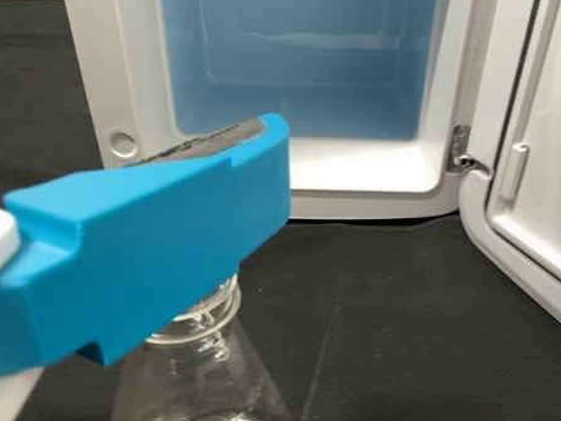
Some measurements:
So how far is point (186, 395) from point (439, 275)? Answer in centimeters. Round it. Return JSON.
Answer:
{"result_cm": 22}
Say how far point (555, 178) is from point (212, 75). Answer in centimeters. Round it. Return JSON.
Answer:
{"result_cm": 35}
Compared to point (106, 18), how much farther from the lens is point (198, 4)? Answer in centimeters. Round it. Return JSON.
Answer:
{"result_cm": 18}
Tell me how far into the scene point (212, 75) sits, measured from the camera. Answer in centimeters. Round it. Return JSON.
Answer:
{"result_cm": 55}
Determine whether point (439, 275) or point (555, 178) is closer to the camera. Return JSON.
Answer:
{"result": "point (555, 178)"}
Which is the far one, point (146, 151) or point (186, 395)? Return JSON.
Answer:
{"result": "point (146, 151)"}
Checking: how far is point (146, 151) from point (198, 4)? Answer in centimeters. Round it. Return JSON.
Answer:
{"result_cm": 20}
